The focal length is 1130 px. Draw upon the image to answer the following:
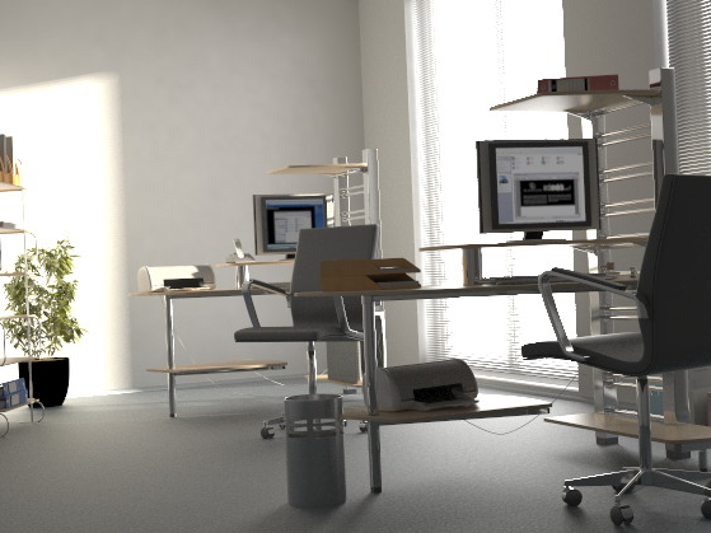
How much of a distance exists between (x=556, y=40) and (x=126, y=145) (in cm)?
330

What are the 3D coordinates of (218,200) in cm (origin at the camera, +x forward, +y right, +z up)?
(856, -104, 50)

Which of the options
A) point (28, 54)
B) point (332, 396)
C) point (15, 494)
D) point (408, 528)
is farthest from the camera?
point (28, 54)

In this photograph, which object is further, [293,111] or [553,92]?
[293,111]

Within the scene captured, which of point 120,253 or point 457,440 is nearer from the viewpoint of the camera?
point 457,440

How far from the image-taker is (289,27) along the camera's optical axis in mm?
8837

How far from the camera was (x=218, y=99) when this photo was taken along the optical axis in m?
8.59

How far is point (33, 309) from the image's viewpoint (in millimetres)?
7426

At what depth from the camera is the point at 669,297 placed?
334 centimetres

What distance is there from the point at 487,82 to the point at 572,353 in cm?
424

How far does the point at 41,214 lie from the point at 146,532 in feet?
15.9

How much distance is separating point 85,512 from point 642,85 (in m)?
3.60

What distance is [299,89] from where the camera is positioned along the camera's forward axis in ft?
29.1

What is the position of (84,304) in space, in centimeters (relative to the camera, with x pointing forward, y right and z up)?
(814, -194, -27)

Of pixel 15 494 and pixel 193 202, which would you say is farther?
pixel 193 202

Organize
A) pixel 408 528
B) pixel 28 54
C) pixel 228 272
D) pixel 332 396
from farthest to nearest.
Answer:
pixel 228 272 > pixel 28 54 > pixel 332 396 > pixel 408 528

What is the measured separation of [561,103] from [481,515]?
6.03 ft

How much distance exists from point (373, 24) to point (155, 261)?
98.7 inches

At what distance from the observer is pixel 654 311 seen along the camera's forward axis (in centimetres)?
330

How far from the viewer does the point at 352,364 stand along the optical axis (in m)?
6.75

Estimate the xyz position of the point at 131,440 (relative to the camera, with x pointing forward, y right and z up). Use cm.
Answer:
(571, -113, -88)

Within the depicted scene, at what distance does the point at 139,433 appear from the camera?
5.99m

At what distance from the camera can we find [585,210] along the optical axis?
15.0 feet
